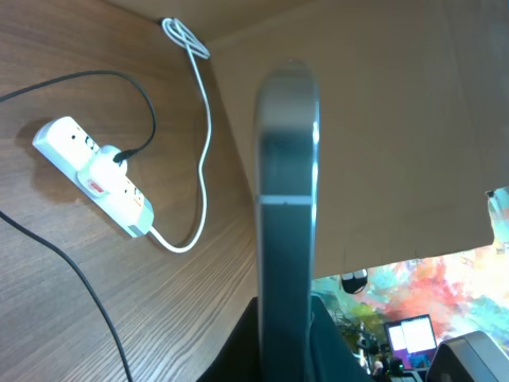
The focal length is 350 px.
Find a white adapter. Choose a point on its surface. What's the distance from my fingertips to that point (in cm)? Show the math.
Where the fingertips would meet: at (284, 314), depth ~ 9.5 cm
White adapter: at (83, 159), depth ~ 45.2 cm
Forward = object depth - fingertip depth = 45.2 - 9.5 = 35.7 cm
Right of the fingertips ~ -27.0 cm
Down from the fingertips ~ -7.7 cm
Straight-line distance = sqrt(forward**2 + right**2 + down**2) = sqrt(35.7**2 + (-27.0)**2 + (-7.7)**2) = 45.4 cm
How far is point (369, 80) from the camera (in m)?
0.92
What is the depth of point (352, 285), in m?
1.55
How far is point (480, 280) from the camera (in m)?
2.34
